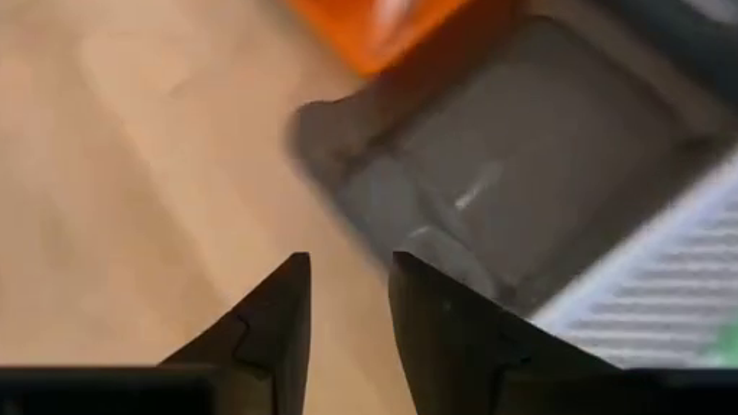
approach-axis distance from fingertips to the white perforated plastic basket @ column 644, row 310: 0.057 m
lateral correction for the white perforated plastic basket: Right
